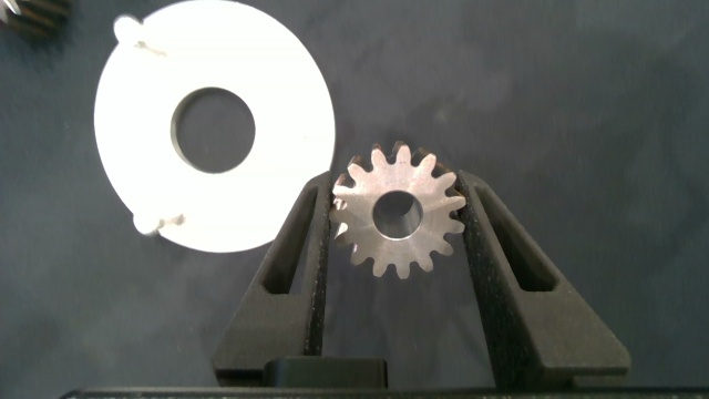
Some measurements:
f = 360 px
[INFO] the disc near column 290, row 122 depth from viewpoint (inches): 8.0
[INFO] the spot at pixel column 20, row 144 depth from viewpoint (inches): 8.7
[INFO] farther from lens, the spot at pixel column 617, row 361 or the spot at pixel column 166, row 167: spot at pixel column 166, row 167
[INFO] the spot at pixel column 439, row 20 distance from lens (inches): 7.8
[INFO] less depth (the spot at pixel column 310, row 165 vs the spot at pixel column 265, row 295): spot at pixel column 265, row 295
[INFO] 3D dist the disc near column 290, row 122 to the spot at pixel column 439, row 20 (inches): 3.9
